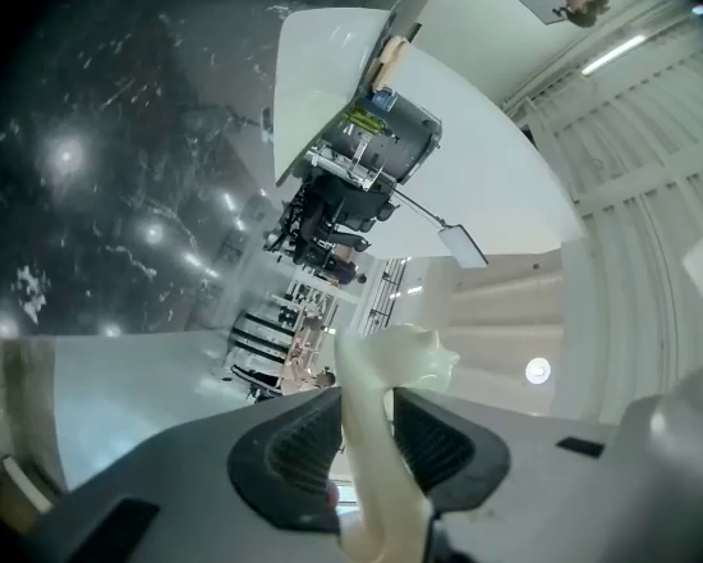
the dark machine at column 382, row 141 depth value (m)	1.33
the yellow label at column 364, row 119 z-depth (m)	0.58
less depth (the spot at pixel column 511, row 379 vs the spot at pixel column 454, row 376)	spot at pixel column 511, row 379
3D dist the dark machine at column 382, row 141 to the yellow label at column 364, row 119 (m)	0.94
